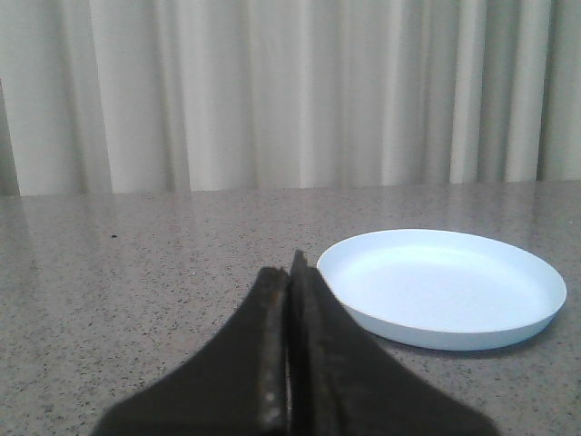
(1) Depth to the surface at (152,73), please. Give it in mm.
Solution: It's roughly 697 mm from the lens.
(2) Is it the surface at (136,305) or the surface at (382,87) that's farther from the camera?
Solution: The surface at (382,87).
(3) Which is nearest the camera out of the surface at (348,66) and the surface at (181,352)?
Solution: The surface at (181,352) is nearer.
(4) How far back from the surface at (42,306) is the surface at (528,91) along the optical axis in mm?
Solution: 313 mm more distance.
(5) In three-dimensional space, how far apart are the surface at (382,87) and the surface at (136,305) in mm?
Solution: Straight line: 492 mm.
(6) distance from the surface at (181,352) to the surface at (42,306) in mm?
Solution: Around 151 mm, point to point.
(7) The surface at (348,66) from the surface at (152,73), distance in mm?
Solution: Close to 305 mm.
